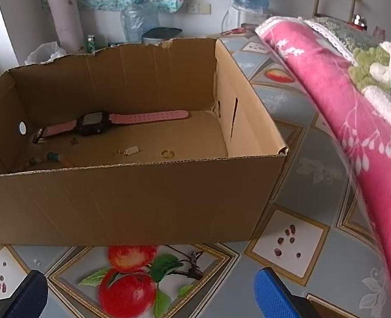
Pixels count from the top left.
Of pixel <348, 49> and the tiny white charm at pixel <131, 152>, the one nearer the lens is the tiny white charm at pixel <131, 152>.
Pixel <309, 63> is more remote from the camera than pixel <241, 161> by 345 millimetres.
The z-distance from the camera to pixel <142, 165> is 143 millimetres.
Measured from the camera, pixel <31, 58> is 1393 millimetres away.
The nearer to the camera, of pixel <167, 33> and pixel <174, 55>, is pixel <174, 55>.
